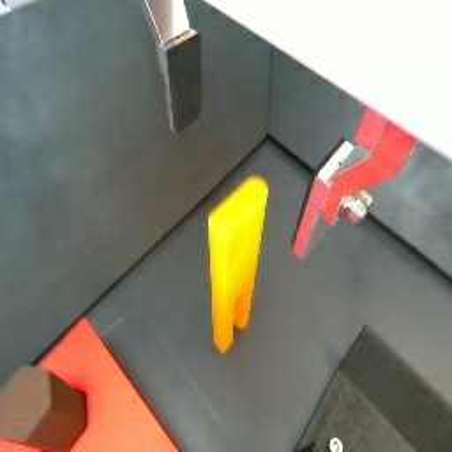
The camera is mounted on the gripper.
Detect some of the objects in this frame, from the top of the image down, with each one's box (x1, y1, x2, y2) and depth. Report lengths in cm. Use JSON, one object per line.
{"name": "yellow plastic block", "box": [208, 177, 268, 353], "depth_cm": 15.2}
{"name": "red board", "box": [0, 320, 177, 452], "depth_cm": 20.0}
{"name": "brown hexagonal block", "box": [0, 365, 87, 452], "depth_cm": 15.7}

